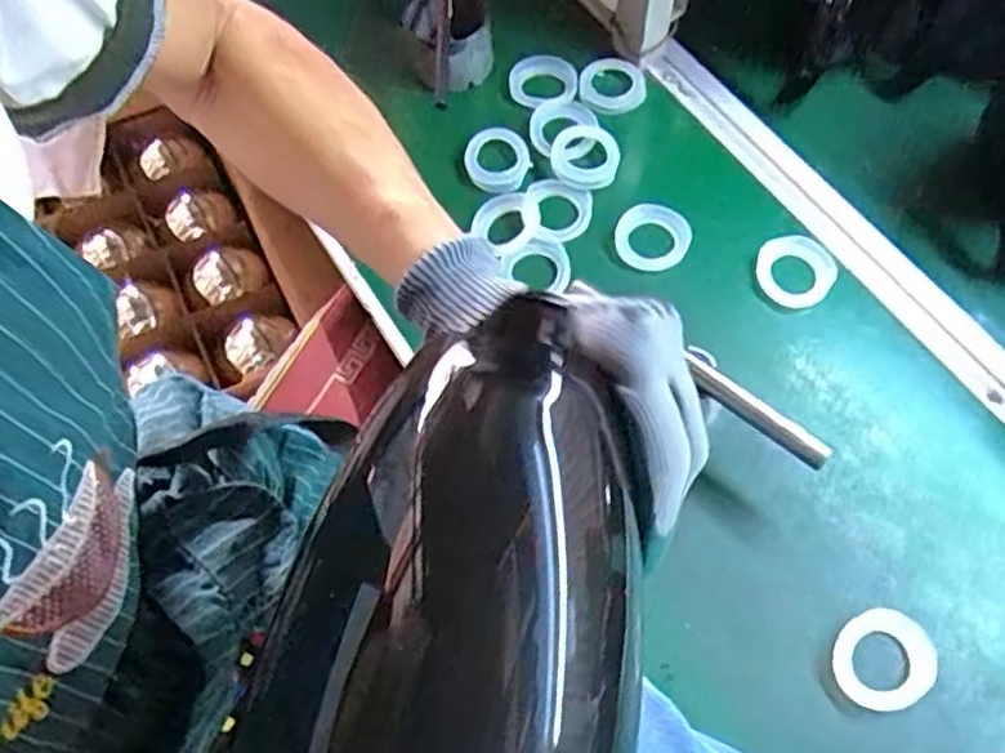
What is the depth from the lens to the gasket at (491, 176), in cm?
67.7
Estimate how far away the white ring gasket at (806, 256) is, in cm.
62.3
